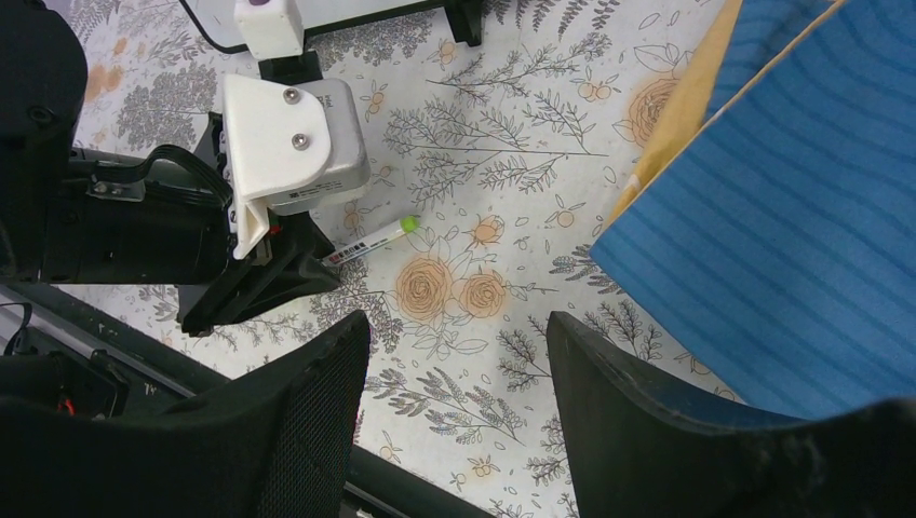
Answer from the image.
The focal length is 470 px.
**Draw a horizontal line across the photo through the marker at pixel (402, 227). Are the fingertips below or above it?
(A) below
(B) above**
A

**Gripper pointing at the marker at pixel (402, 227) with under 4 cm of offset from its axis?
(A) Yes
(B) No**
B

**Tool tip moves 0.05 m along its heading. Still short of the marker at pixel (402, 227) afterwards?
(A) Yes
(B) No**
A

